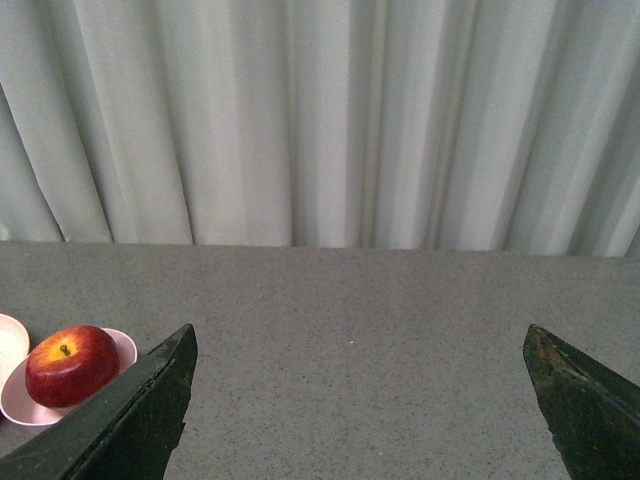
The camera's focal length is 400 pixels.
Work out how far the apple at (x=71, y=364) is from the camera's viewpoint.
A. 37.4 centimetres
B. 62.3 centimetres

A

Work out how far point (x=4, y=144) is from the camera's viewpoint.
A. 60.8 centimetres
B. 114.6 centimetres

A

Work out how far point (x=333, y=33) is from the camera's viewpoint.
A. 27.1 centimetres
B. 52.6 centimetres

B

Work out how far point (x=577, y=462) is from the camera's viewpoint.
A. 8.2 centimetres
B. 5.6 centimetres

A

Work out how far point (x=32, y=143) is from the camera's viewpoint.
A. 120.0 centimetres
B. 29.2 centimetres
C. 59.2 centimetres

C

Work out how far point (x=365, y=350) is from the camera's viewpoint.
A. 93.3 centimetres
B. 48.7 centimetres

B

